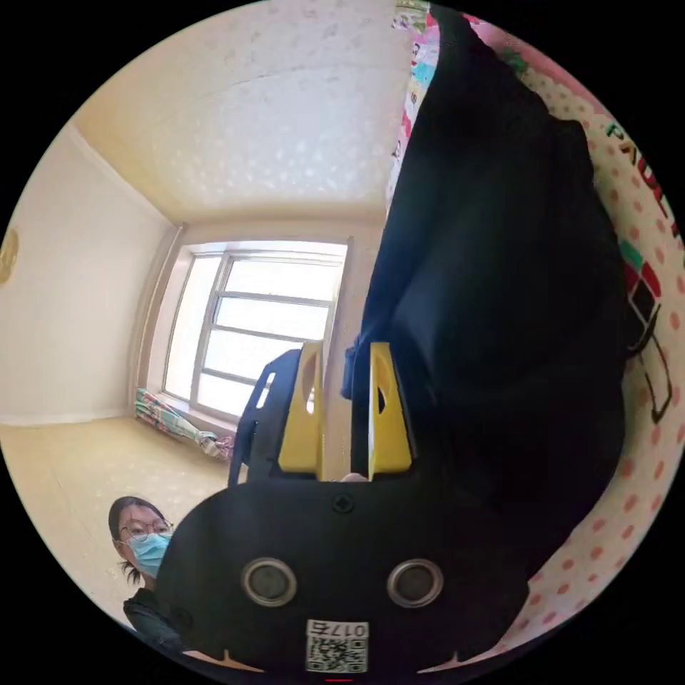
How far from the camera would you say the surface at [237, 354] is in metres? A rough figure will do.
1.7 m

What's the depth to the surface at [327, 351] in metres? A rough figure will do.
1.5 m

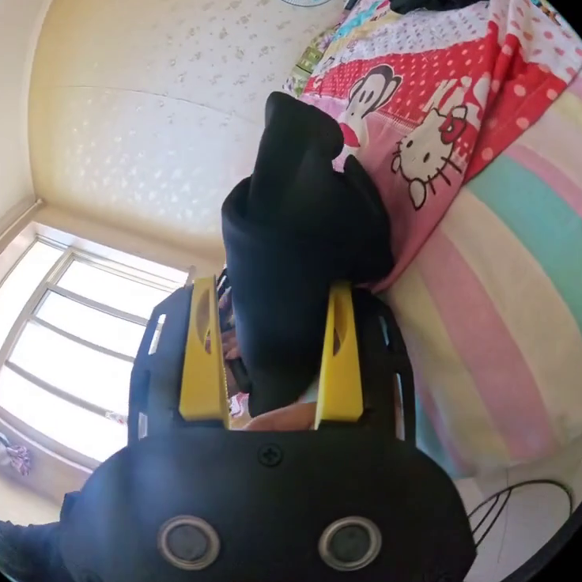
How far from the camera would you say the surface at [247, 93] is in metres? A rough figure will do.
1.1 m

What's the depth to the surface at [241, 115] in metres? A rough figure will do.
1.2 m

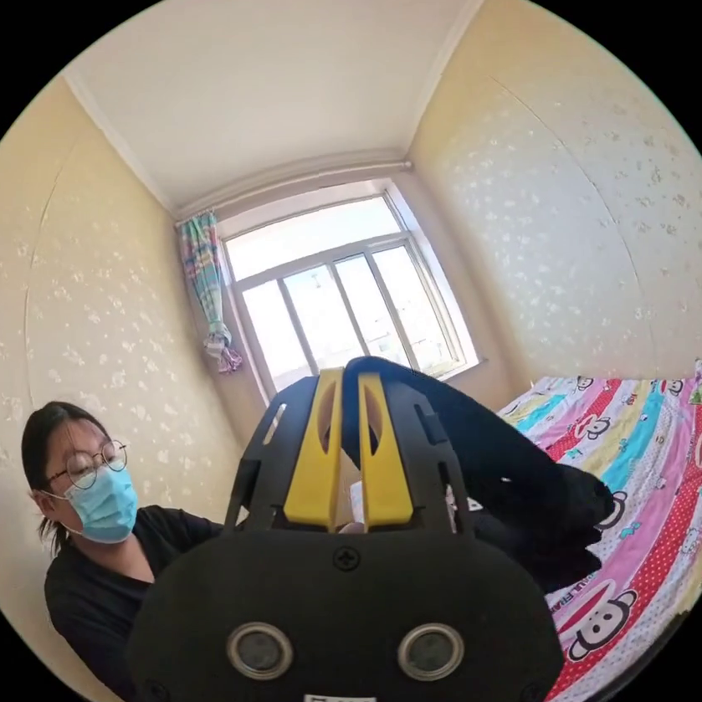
How far from the camera would you say the surface at [321, 301] is in metres? A rough figure will do.
1.9 m

What's the depth to the surface at [248, 182] in metres? A rough figure will do.
1.7 m

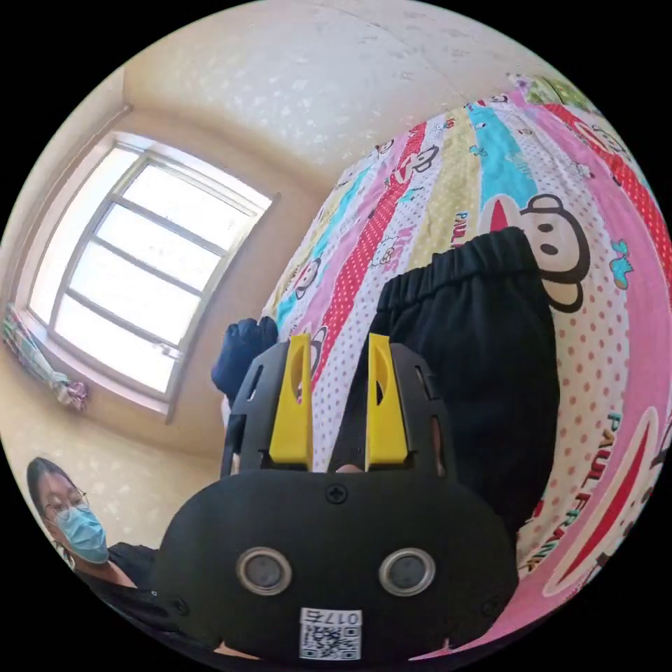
How far from the camera would you say the surface at [180, 231] is in metres? A rough figure will do.
1.0 m

What's the depth to the surface at [202, 402] in metres? A rough figure will do.
1.2 m

